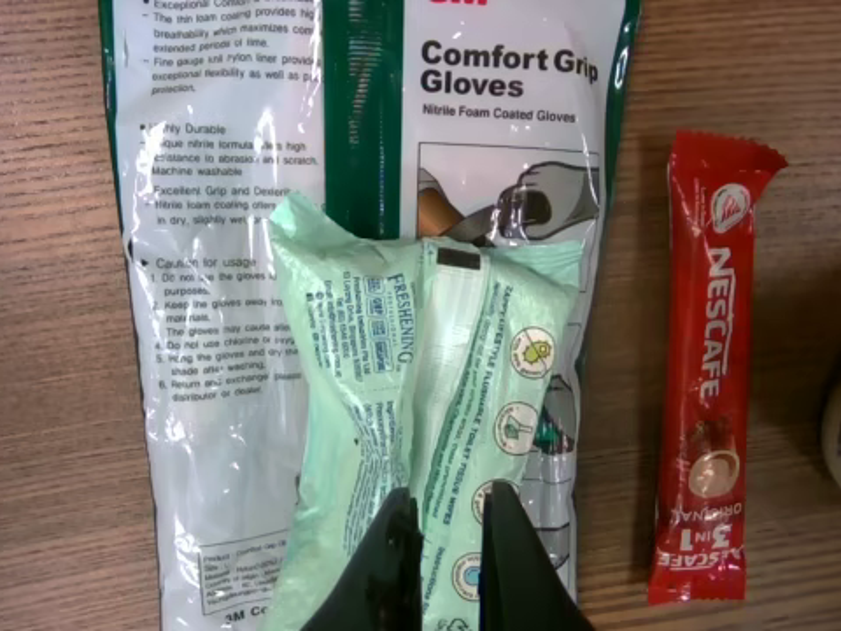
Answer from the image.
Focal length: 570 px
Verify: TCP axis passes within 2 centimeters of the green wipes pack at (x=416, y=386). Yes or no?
yes

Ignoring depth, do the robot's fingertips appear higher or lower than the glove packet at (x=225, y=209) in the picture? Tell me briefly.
The robot's fingertips are lower in the picture.

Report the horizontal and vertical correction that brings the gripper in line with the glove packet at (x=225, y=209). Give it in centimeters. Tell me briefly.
About 5.9 centimeters to the left and 3.2 centimeters up.

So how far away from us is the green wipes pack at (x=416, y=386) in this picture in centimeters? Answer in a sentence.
It's 13.1 centimeters away.

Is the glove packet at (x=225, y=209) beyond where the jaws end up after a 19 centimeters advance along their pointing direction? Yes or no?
no

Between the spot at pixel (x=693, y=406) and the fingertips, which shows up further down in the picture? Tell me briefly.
The fingertips are further down in the picture.

